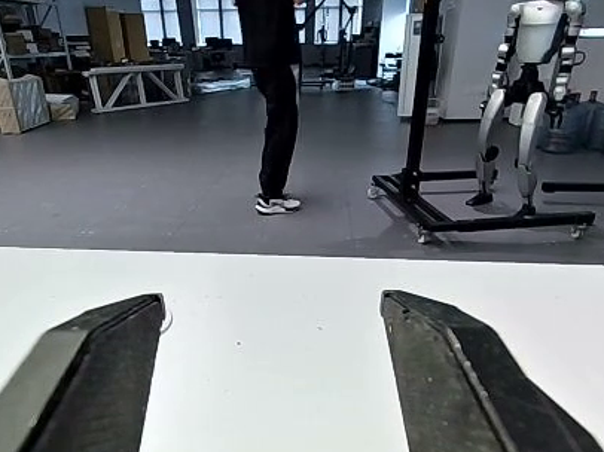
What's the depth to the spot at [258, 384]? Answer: Estimated at 0.275 m.
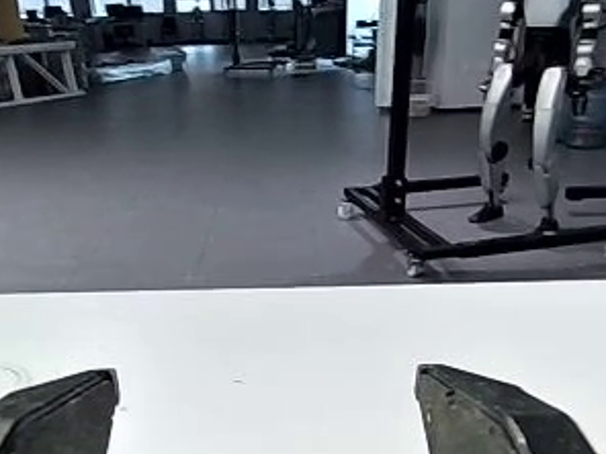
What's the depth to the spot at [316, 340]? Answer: Estimated at 0.376 m.
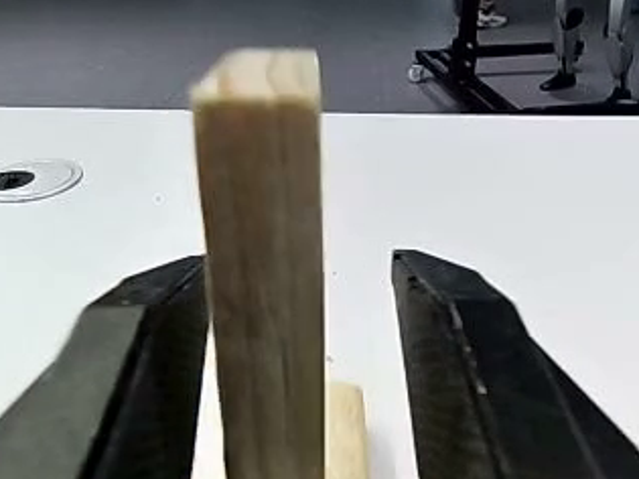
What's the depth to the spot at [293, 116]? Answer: Estimated at 0.068 m.
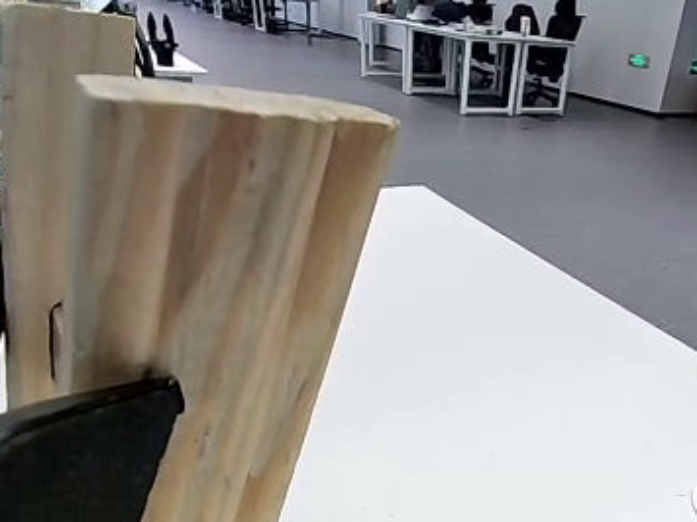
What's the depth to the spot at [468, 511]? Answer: Estimated at 0.323 m.
